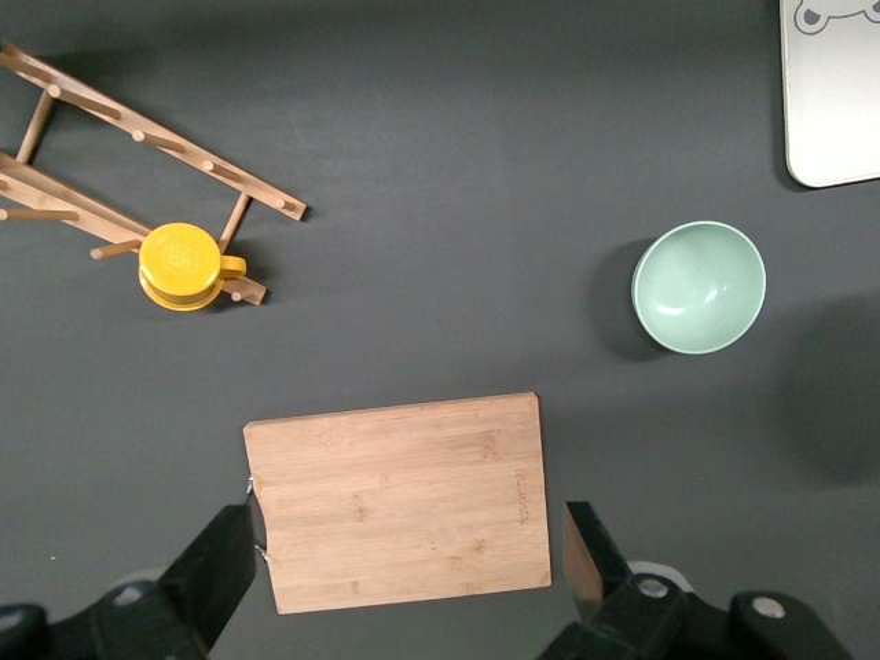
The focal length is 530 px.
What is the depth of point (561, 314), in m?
0.592
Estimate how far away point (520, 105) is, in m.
0.556
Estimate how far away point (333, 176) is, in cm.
56.4
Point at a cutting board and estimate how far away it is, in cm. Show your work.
Location: (404, 502)
Opposite edges: (264, 518), (543, 489)
Span in the image = sqrt((543 - 264)**2 + (518 - 489)**2) = 281 px
Actual span ~ 32.5 cm
Distance = focal length * actual span / span in the image = 530 * 32.5 / 281 = 61.3 cm
